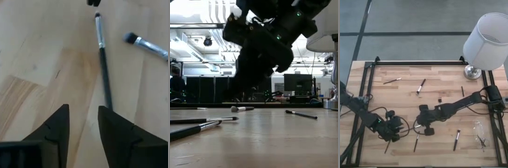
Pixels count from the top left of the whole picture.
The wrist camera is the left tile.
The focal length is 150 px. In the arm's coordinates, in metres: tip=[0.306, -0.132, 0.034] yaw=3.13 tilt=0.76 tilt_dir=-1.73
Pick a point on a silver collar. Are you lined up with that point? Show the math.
Silver collar: pixel (164, 53)
Going straight down, the gripper lands at: (79, 117)
Offset right in the image ≈ 0.090 m
Offset up in the image ≈ 0.068 m
Image right, in the arm's axes = (cos(yaw), sin(yaw)) = (cos(3.13), sin(3.13)) = (-1.000, 0.012)
Image up, in the arm's axes = (-sin(yaw), cos(yaw)) = (-0.012, -1.000)
Move = offset right × image right + offset up × image up = 0.090 × (-1.000, 0.012) + 0.068 × (-0.012, -1.000) = (-0.091, -0.067) m
New position = tip + move = (0.306, -0.132) + (-0.091, -0.067) = (0.215, -0.199) m
Length of the move = √((-0.091)² + (-0.067)²) = 0.113 m
Lined up (within 0.02 m)? 0.113 ≥ 0.02, so no
